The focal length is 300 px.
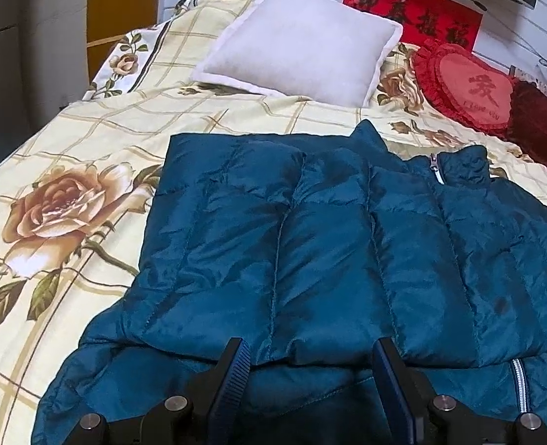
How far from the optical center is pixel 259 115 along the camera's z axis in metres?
0.461

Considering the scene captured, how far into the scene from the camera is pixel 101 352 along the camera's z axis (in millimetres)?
125

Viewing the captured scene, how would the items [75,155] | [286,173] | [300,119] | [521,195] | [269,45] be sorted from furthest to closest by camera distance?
[269,45]
[300,119]
[75,155]
[521,195]
[286,173]

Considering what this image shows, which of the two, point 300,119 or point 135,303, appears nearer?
point 135,303

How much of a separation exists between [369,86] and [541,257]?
0.567 meters

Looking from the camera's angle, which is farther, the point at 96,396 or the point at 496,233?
the point at 496,233

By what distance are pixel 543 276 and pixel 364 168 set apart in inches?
6.85

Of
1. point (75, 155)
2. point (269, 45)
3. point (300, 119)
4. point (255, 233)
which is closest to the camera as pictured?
point (255, 233)

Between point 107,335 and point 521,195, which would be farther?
point 521,195

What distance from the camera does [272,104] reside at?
500 mm

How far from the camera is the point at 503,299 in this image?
14.8 cm

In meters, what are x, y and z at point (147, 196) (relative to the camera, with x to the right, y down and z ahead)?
(-0.122, -0.028, 0.277)

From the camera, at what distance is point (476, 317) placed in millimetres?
143

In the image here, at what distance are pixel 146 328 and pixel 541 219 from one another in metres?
0.401

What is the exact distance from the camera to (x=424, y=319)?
13.7 cm

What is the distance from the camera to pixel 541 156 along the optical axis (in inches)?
27.90

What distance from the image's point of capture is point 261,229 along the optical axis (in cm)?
18.7

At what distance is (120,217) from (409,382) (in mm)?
249

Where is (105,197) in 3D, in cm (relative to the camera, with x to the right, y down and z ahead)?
(-17.7, -3.2, 28.5)

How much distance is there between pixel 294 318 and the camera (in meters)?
0.140

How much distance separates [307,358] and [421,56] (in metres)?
1.032

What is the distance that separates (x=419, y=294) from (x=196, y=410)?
0.420ft

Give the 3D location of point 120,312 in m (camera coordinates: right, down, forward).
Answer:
(-0.080, 0.043, 0.137)
